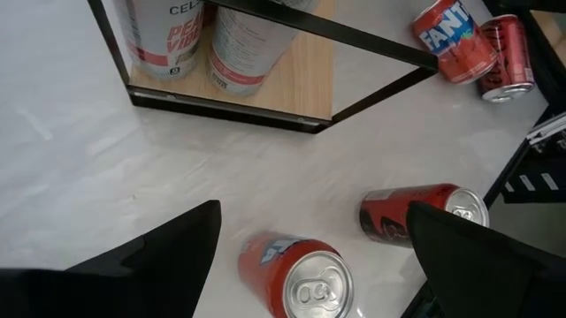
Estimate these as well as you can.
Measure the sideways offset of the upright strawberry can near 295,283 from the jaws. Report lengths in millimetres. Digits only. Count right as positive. -4
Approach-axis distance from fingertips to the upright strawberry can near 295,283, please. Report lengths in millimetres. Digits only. 49
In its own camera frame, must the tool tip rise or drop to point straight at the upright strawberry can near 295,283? down
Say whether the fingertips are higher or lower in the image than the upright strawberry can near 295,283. higher
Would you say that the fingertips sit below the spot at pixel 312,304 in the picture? no
